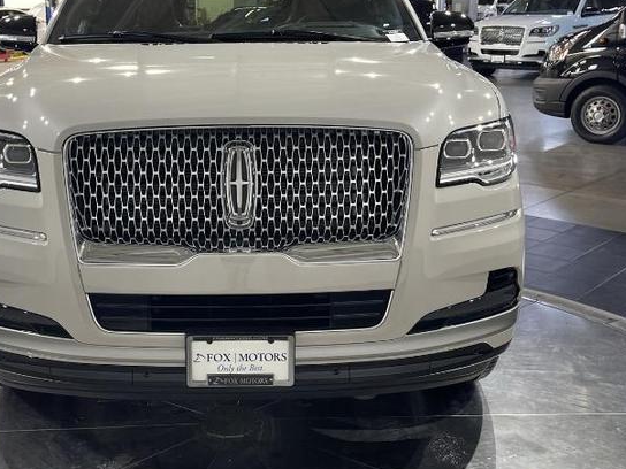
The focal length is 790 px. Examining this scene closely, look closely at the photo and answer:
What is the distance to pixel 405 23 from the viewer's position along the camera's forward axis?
3279mm

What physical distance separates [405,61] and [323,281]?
2.87 ft

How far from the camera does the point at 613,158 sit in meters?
8.39

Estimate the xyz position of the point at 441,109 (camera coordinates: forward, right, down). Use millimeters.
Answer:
(2169, 346, -340)

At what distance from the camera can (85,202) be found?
2.05 metres

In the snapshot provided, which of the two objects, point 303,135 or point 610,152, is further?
point 610,152

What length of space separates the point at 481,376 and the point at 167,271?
3.61 ft

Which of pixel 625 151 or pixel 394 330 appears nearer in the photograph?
pixel 394 330

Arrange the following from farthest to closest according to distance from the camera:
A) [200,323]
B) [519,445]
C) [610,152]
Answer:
[610,152] → [519,445] → [200,323]

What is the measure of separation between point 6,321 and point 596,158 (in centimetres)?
739

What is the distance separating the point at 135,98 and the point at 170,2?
128 cm

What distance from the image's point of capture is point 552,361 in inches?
131

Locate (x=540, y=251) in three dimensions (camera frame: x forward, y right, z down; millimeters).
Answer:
(5086, 1411, 100)

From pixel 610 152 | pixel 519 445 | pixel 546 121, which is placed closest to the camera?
pixel 519 445

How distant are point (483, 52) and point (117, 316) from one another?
48.0 feet

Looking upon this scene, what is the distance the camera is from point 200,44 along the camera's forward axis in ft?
9.01

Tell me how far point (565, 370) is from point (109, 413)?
1789mm

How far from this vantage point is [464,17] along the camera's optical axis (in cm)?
391

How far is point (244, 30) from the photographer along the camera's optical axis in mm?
2968

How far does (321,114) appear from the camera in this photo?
2046 millimetres

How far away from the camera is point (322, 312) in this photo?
2106 millimetres

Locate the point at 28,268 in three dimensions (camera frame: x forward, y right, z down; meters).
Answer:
(2.01, -0.75, 0.09)

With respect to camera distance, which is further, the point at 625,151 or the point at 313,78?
the point at 625,151
